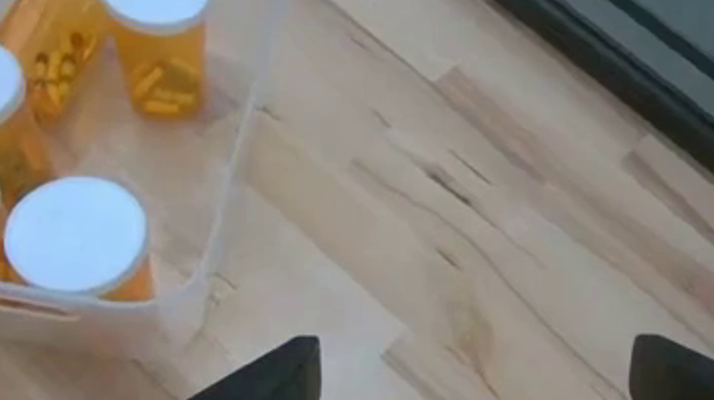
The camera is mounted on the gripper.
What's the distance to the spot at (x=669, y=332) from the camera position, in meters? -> Approx. 0.330m
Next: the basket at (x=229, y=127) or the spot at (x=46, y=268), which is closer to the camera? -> The spot at (x=46, y=268)
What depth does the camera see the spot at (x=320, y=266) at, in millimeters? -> Approx. 317mm
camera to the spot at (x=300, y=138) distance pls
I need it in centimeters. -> Approx. 35.6cm
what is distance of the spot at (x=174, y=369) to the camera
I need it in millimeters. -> Approx. 280mm
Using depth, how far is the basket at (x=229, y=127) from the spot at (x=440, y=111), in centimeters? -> Approx. 12.2cm
